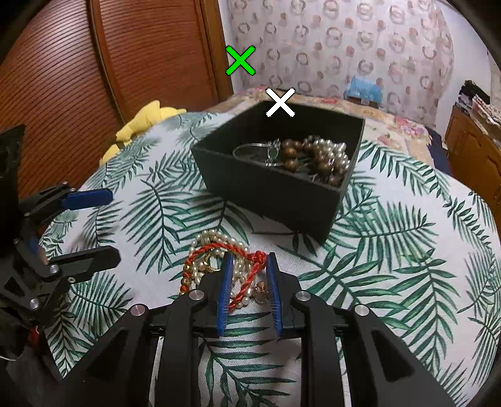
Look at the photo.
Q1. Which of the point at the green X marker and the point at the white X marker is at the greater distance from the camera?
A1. The point at the green X marker.

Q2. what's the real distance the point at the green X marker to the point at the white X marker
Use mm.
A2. 2239 mm.

